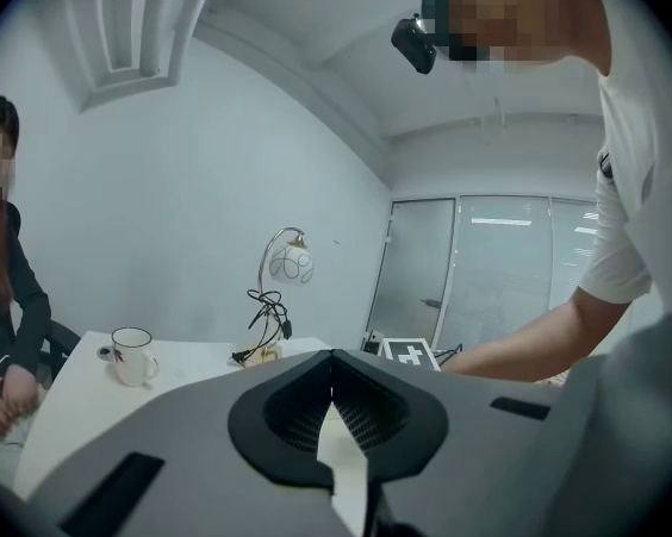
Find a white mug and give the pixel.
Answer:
(131, 354)

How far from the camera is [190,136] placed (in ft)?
2.584

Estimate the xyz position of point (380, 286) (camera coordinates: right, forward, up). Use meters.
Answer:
(0.621, 2.462, -0.249)

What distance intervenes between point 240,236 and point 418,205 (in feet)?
7.260

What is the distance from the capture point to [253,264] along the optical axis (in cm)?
126.3

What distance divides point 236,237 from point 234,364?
3.208 feet

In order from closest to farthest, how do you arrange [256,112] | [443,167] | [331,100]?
1. [256,112]
2. [331,100]
3. [443,167]

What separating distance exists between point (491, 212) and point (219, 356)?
255.8cm

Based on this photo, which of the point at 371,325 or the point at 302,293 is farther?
the point at 371,325

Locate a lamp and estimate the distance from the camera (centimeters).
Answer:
(287, 261), 47.1 centimeters

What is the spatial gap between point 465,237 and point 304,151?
76.14 inches

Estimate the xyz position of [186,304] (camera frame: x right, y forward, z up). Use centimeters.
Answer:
(-96.3, 94.9, -23.7)

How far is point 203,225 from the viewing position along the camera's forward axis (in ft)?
3.194

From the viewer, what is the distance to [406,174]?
2434 millimetres

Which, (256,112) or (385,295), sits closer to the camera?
(256,112)

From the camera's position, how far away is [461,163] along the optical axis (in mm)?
1886

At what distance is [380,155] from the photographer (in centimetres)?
255.4

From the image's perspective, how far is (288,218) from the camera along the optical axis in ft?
4.669

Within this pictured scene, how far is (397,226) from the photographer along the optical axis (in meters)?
2.439
